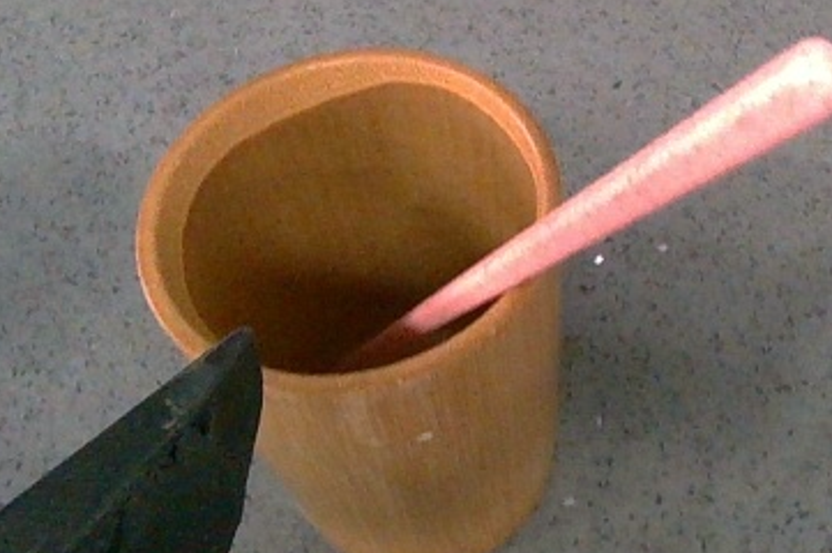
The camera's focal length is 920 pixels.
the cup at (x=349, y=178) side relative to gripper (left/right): Left.
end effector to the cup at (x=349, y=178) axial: 11 centimeters.
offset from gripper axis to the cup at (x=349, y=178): 6 centimeters left / 5 centimeters down.
